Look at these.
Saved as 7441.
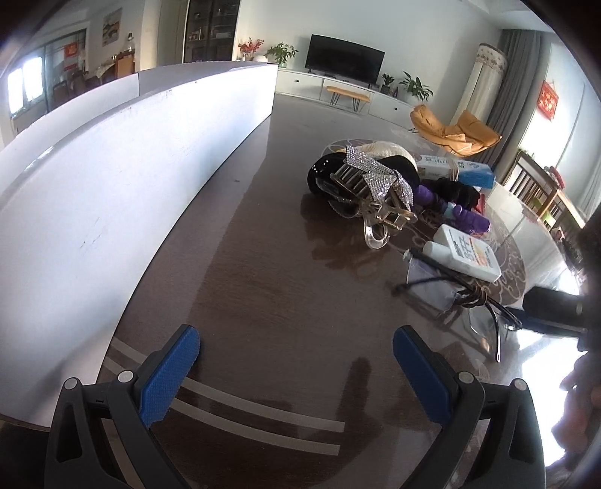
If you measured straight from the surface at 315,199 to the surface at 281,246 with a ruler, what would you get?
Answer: 6.5 cm
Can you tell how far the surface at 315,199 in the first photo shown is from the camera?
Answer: 19.8 cm
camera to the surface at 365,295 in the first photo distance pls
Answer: 14.3 cm
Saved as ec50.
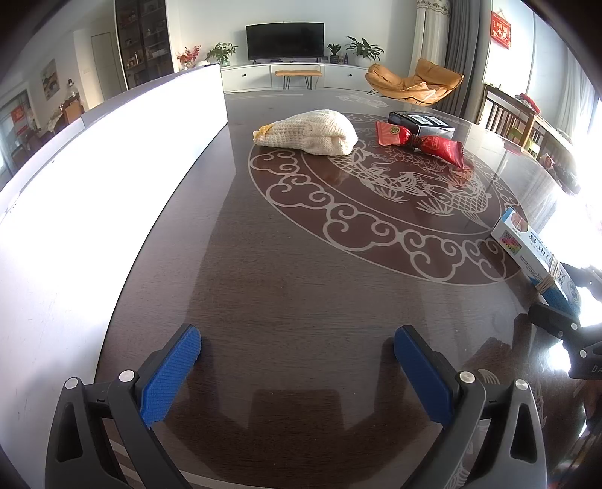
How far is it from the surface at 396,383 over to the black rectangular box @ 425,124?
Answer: 29.8 cm
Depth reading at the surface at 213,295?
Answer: 12.3 cm
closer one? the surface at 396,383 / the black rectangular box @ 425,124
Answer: The surface at 396,383
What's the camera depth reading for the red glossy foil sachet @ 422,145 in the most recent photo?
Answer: 22.1 cm
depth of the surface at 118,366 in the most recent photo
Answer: 9.3 cm
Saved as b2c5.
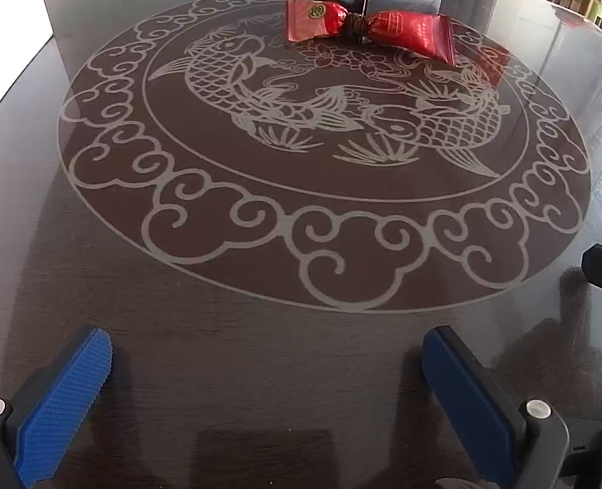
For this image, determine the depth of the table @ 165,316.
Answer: 11.2 cm
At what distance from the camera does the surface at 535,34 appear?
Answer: 29.9 cm
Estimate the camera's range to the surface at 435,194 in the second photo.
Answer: 18.0 cm
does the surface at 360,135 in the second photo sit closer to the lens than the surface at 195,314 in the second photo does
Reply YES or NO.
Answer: NO
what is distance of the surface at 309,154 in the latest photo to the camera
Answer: 15.7 cm
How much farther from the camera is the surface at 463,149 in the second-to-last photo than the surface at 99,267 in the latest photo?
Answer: 14.1 cm
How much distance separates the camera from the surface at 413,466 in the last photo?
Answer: 9.2 cm
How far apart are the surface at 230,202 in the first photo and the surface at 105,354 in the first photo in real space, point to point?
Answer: 14.5 cm
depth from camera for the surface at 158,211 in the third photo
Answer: 13.4 cm
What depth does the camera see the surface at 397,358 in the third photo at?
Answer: 11.1 cm
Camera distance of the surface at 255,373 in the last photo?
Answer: 10.5 cm
